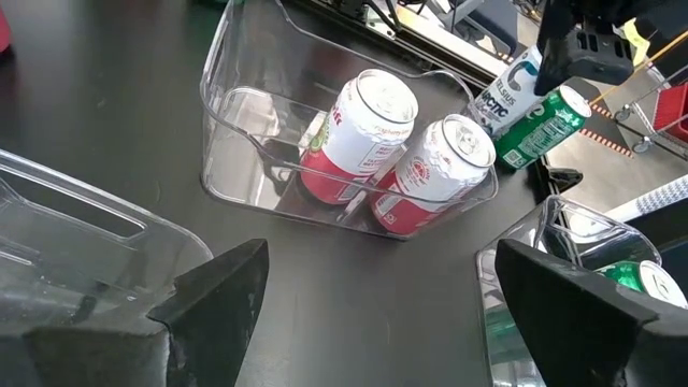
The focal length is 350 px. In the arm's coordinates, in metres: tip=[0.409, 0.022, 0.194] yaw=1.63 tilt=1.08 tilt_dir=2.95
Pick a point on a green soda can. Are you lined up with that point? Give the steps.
Green soda can: at (641, 275)
Spot straight below the gripper: (251, 370)
Error right in the picture ≈ 0.292 m
Error up in the picture ≈ 0.075 m
Picture right, in the arm's axes = (cos(yaw), sin(yaw)) = (cos(1.63), sin(1.63)) = (-0.059, 0.998)
Picture up, in the arm's axes = (-sin(yaw), cos(yaw)) = (-0.998, -0.059)
Move = error right × picture right + error up × picture up = 0.292 × (-0.059, 0.998) + 0.075 × (-0.998, -0.059) = (-0.092, 0.287) m
New position = tip + move = (0.409, 0.022) + (-0.092, 0.287) = (0.317, 0.309) m
Length of the move = √((-0.092)² + 0.287²) = 0.301 m
Lined up (within 0.02 m)? 0.301 ≥ 0.02, so no
